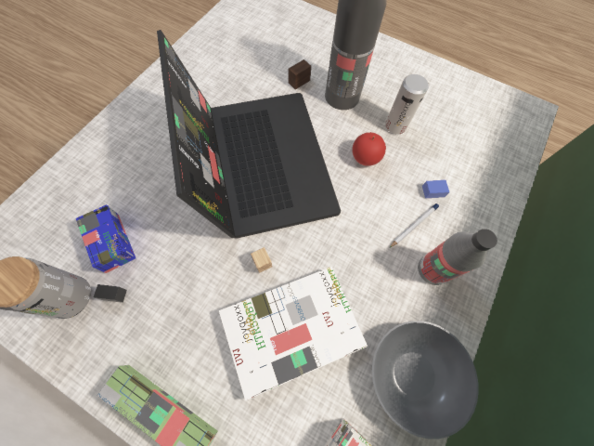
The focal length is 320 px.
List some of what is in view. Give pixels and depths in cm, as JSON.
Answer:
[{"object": "bowl", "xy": [425, 379], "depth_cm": 54.6}, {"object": "box", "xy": [105, 239], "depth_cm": 58.1}, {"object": "jar", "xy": [41, 289], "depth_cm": 46.7}, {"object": "bottle", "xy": [456, 256], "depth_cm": 49.7}]

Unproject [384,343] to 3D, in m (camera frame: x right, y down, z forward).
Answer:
(0.150, 0.206, 0.541)

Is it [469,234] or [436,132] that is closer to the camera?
[469,234]

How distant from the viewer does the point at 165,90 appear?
1.666ft

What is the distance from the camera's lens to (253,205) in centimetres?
65.4

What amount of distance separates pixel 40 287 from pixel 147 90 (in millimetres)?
527

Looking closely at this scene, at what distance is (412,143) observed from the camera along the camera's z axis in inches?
29.22

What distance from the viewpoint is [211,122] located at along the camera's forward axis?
2.332 ft

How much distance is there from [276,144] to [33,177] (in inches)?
20.74

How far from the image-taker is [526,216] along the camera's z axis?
0.879 meters

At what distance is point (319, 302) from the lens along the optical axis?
56.6cm

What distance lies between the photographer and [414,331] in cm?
55.6

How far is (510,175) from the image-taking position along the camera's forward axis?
71.6 cm

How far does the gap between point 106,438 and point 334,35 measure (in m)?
0.949

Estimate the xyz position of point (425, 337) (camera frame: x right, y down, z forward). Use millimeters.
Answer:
(228, 203, 559)

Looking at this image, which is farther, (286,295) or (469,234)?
(286,295)

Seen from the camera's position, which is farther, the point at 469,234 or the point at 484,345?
the point at 484,345

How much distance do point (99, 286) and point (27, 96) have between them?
1650 mm
